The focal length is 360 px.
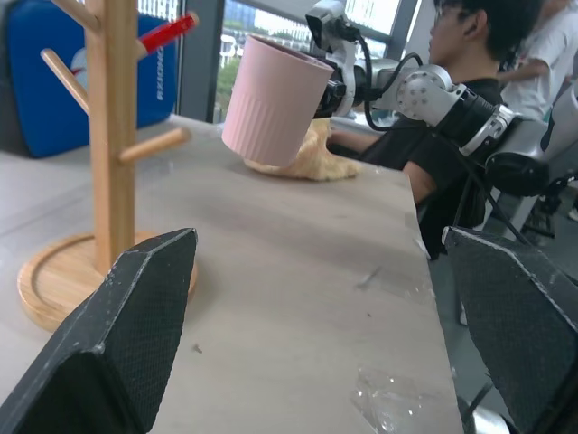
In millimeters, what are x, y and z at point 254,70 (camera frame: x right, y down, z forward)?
(-30, -126, 304)

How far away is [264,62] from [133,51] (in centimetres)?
12.0

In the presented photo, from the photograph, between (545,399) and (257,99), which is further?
(257,99)

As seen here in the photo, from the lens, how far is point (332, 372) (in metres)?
0.24

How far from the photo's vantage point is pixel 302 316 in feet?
0.94

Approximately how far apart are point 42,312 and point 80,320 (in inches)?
7.92

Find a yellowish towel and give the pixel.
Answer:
(302,162)

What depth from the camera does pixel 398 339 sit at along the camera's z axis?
0.934 ft

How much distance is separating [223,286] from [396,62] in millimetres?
322

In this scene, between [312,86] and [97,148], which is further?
[312,86]

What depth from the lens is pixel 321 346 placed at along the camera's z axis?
260 millimetres

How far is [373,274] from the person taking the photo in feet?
1.20

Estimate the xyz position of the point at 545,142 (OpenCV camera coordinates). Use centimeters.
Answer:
(25.9, -7.7, 35.8)

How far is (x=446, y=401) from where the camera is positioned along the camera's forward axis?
0.24m

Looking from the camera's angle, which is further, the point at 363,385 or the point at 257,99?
the point at 257,99

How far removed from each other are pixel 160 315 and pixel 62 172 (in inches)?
17.01

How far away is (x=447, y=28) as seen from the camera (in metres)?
0.82

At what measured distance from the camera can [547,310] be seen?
0.06 metres
